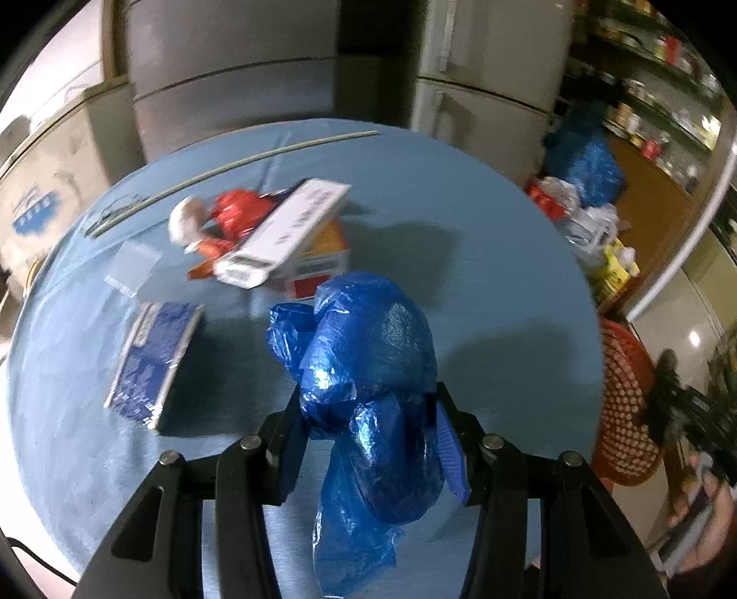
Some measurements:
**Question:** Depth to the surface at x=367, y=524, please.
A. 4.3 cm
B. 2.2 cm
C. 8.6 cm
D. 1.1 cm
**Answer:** C

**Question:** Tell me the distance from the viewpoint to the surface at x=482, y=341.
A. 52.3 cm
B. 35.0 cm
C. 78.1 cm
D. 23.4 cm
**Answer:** D

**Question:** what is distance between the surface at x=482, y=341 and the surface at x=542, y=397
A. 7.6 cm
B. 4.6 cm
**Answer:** A

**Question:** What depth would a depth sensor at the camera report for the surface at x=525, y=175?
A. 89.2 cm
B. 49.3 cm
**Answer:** A

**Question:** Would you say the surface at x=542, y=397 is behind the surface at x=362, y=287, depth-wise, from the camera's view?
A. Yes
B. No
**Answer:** A

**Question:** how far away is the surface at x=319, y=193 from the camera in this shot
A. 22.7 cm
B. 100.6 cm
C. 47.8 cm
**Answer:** A

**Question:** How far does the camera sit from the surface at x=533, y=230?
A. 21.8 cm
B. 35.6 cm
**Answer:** B

